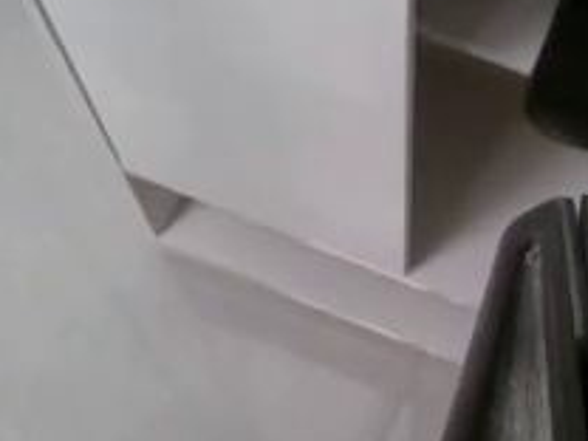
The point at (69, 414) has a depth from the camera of 100.5 cm.
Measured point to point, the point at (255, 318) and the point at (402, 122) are 50.1 cm apart.
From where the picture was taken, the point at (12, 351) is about 104.9 cm away.
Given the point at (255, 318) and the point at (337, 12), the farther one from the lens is the point at (255, 318).
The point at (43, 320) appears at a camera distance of 106.1 cm.
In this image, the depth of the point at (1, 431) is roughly 101.2 cm.
